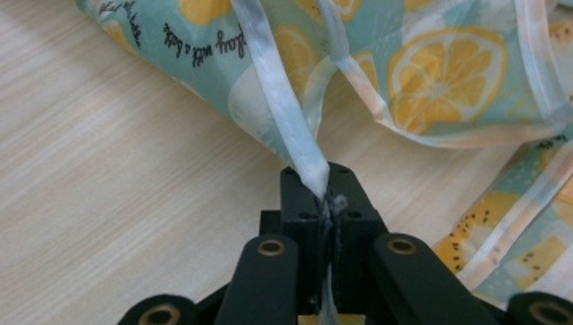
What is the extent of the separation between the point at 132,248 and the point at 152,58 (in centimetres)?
8.0

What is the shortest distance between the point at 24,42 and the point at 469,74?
22.6 cm

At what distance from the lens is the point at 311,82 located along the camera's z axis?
0.396ft

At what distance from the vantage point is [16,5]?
205mm

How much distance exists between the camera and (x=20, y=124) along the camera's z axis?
0.17 m

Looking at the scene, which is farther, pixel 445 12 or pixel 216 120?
pixel 216 120

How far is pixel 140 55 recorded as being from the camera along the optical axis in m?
0.15

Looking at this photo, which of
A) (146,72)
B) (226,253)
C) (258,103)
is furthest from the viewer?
(146,72)

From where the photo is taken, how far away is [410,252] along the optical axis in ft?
0.23

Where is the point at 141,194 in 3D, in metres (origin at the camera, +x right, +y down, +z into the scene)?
(-0.060, 0.013, 0.145)

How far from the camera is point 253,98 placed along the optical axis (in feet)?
0.34

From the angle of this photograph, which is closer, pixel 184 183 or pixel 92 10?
pixel 184 183

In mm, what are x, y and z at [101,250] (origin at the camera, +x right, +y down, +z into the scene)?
(-72, 34, 135)

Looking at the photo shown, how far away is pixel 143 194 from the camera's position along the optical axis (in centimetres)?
14.4

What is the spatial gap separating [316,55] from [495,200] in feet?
0.29

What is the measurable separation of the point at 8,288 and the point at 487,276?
168mm

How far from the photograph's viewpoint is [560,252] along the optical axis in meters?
0.12

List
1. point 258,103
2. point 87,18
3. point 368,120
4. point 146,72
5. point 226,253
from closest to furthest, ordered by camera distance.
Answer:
point 258,103
point 226,253
point 368,120
point 146,72
point 87,18

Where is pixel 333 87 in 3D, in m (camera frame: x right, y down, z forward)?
(0.022, -0.035, 0.161)

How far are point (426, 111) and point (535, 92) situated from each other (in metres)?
0.04

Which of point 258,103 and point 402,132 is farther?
point 402,132

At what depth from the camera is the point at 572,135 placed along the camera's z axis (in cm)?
12.8

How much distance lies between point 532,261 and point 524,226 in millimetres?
24
